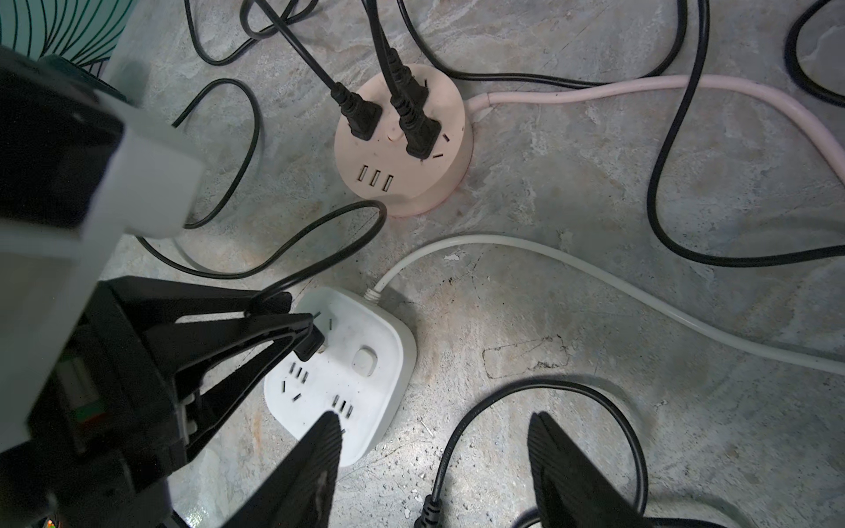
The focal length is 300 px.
Question: how far the loose black plug near (428, 509) from gripper fingers
Give it in metres. A rough figure will do. Format: JSON
Answer: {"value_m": 0.13}

